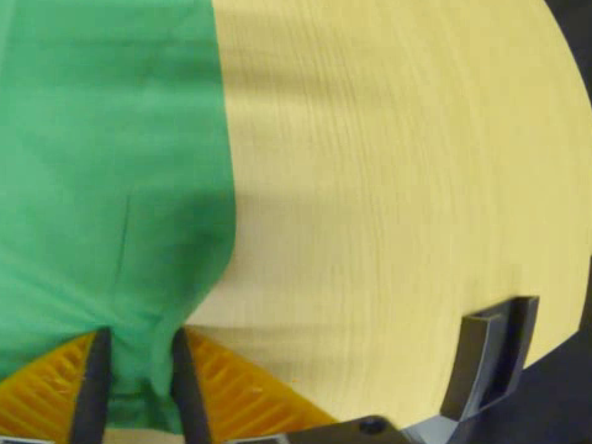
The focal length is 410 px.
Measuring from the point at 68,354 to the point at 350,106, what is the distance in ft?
0.549

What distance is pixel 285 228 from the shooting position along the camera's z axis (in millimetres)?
163

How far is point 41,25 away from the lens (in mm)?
124

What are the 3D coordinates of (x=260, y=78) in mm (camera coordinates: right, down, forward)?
(-13, -71, 164)

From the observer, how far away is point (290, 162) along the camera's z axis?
166mm

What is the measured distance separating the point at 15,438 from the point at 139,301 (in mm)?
81

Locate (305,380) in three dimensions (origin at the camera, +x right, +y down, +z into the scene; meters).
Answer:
(0.010, 0.079, 0.165)

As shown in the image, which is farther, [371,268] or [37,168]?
[371,268]

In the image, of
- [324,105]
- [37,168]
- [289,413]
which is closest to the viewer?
[289,413]

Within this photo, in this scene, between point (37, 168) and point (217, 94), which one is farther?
point (217, 94)

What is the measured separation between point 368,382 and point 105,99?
188mm

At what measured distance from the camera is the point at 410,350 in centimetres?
18.8

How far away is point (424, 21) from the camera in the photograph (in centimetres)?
21.5

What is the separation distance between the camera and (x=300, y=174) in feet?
0.550

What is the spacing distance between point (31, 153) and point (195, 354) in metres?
0.105

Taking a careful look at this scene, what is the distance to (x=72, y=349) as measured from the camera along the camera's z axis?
0.380 feet

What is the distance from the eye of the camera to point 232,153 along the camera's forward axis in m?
0.156

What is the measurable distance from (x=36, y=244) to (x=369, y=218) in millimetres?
140

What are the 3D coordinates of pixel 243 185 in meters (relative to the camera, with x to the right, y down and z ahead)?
(-0.021, -0.016, 0.157)

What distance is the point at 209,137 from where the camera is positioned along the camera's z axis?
0.152m

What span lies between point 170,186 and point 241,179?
0.029 m

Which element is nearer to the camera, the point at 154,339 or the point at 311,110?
the point at 154,339

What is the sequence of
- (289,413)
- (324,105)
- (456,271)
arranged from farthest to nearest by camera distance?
(456,271) > (324,105) > (289,413)
